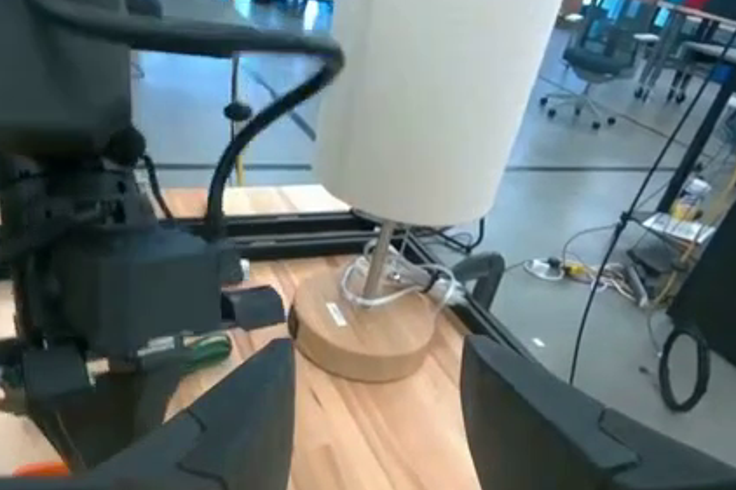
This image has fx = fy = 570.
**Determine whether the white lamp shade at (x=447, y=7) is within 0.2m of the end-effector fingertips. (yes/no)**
no

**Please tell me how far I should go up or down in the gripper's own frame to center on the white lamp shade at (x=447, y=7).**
0.081m up

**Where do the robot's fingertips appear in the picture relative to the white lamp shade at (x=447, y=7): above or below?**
below

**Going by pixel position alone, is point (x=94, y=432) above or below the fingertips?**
below

